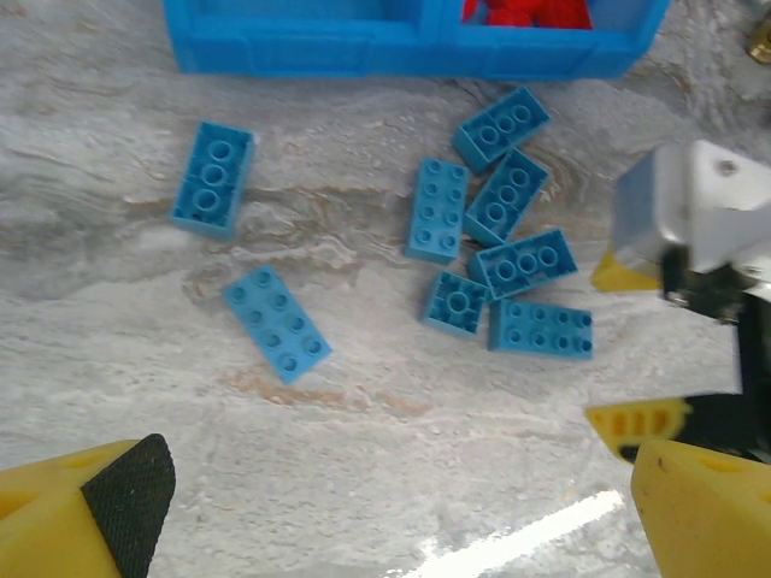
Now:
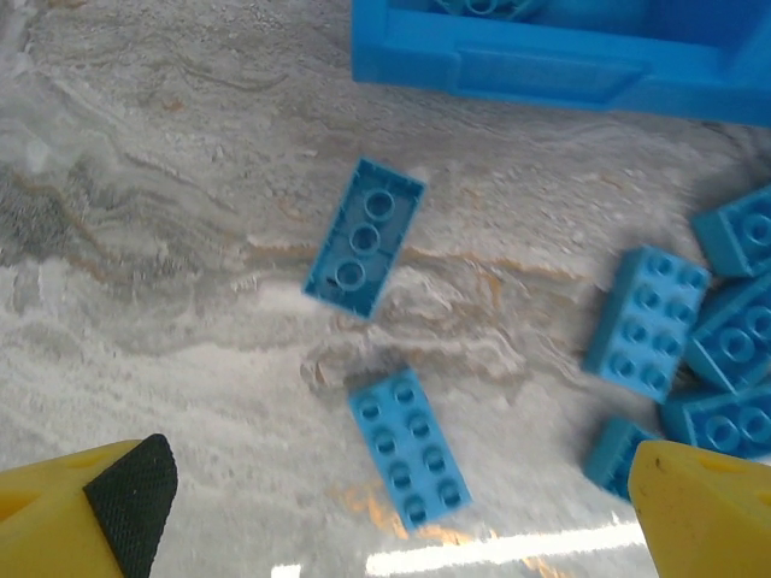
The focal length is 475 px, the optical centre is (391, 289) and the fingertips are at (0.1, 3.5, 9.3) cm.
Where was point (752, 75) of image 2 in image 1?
[434, 34]
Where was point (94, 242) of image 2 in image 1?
out of view
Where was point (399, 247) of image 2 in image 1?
[240, 177]
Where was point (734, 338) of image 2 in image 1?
[494, 209]
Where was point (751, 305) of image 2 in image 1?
[499, 186]
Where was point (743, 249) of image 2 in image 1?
[480, 147]
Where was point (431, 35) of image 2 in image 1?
[226, 28]
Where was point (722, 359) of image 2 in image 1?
[490, 224]
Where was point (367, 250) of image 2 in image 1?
[217, 182]
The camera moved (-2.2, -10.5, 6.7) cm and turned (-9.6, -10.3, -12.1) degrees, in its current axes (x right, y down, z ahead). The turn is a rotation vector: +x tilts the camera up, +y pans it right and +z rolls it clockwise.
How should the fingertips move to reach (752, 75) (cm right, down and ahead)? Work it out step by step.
In image 1: (434, 34)
Lens distortion: small
With the camera's turn undone = (434, 34) rotated by (9.6, 10.3, 12.1) degrees = (604, -67)
Disparity in x = 604 − 752 = -148 px
Pixels from centre = 604 − 391 = 213 px
Depth = (focal length × move right − pixels from centre × move ahead) / disparity = (475 × (-2.2) − 213 × 6.7) / (-148) = (-1045 − 1427.1) / (-148) = -2472.1 / (-148) = 16.7 cm
Right of the camera ≈ 12.9 cm
Down from the camera ≈ -7.7 cm
Offset = (right, down, depth) − fingertips = (12.9, -7.7, 16.7) − (0.1, 3.5, 9.3) = (12.8, -11.2, 7.4) cm
Between the fingers? no
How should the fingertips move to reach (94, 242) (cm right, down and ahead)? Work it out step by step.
In image 1: out of view, so can't triangulate
Depth by eye ≈ 21.7 cm
Right of the camera ≈ -13.8 cm
Down from the camera ≈ -2.2 cm
Offset = (right, down, depth) − fingertips = (-13.8, -2.2, 21.7) − (0.1, 3.5, 9.3) = (-13.9, -5.7, 12.4) cm
Between the fingers? no
